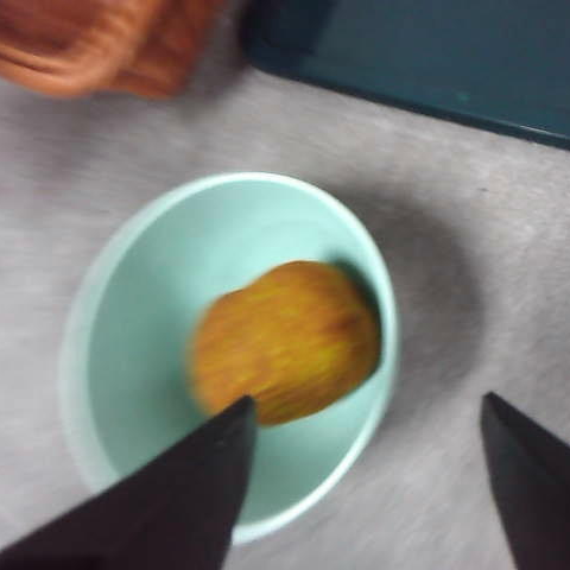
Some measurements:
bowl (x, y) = (132, 322)
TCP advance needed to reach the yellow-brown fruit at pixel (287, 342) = 5.7 cm
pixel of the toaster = Toaster not found
